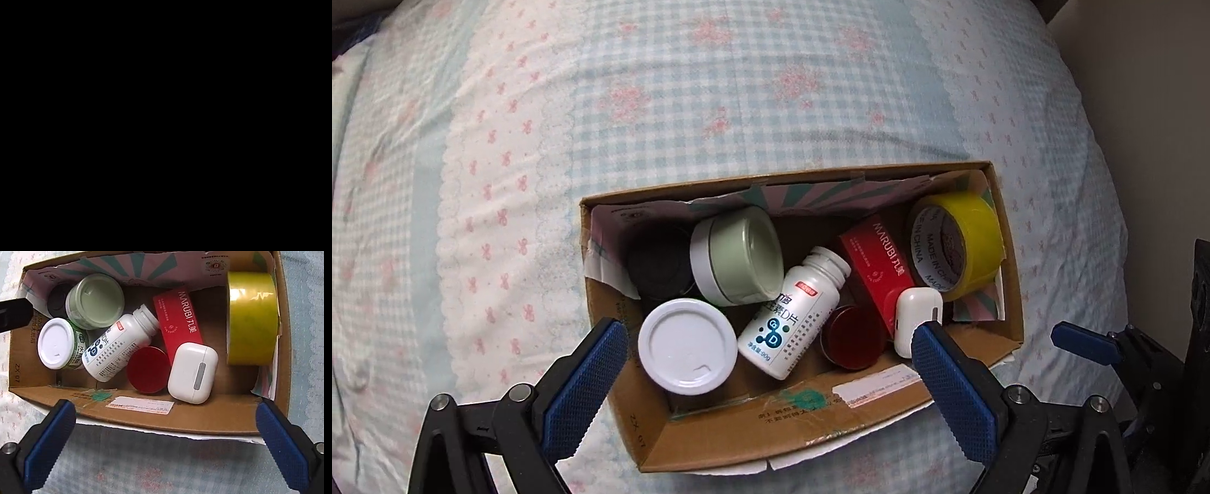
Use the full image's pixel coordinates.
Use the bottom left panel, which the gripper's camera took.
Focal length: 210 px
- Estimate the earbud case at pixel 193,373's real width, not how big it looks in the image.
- The earbud case at pixel 193,373: about 4.3 cm.
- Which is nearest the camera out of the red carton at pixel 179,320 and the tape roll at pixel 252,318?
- I'd say the tape roll.
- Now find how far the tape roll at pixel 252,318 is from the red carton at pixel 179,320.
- Approximately 8.7 cm.
